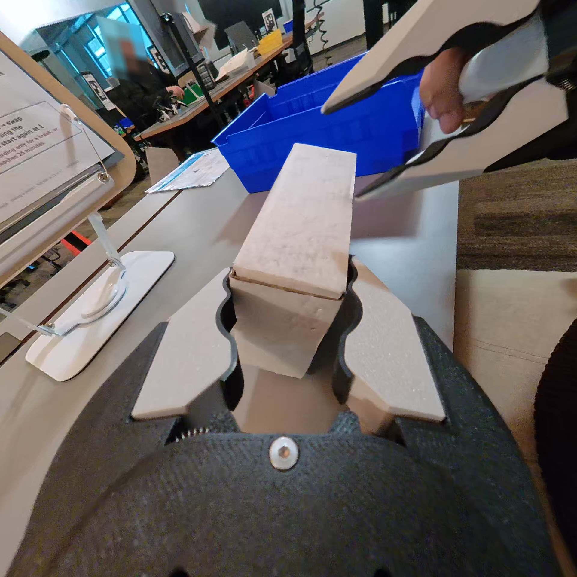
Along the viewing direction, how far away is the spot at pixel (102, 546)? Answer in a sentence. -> Relative to the camera, the spot at pixel (102, 546) sits at a depth of 3.9 cm.
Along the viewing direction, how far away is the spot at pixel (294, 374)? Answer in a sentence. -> Relative to the camera, the spot at pixel (294, 374) sits at a depth of 17.8 cm.
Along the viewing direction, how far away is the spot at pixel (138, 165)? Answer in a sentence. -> Relative to the camera, the spot at pixel (138, 165) sits at a depth of 411.2 cm.
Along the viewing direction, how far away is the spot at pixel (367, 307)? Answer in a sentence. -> Relative to the camera, the spot at pixel (367, 307) sits at a depth of 9.7 cm.
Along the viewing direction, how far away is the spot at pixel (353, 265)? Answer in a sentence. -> Relative to the camera, the spot at pixel (353, 265) sits at a depth of 12.2 cm.
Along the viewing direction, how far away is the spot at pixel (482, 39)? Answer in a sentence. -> Relative to the camera, the spot at pixel (482, 39) sits at a depth of 11.2 cm.
